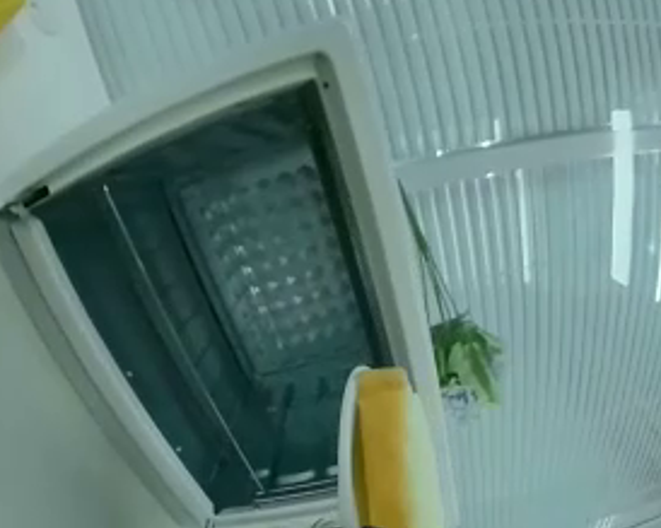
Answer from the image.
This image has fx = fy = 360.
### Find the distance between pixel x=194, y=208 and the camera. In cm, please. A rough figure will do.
46 centimeters

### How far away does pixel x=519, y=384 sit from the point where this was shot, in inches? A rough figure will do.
23 inches

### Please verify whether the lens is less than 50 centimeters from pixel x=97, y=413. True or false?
true

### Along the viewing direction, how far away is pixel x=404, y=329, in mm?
230 millimeters

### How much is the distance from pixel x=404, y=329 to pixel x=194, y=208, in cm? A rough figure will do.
34 centimeters

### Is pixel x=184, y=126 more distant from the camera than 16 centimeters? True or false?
true

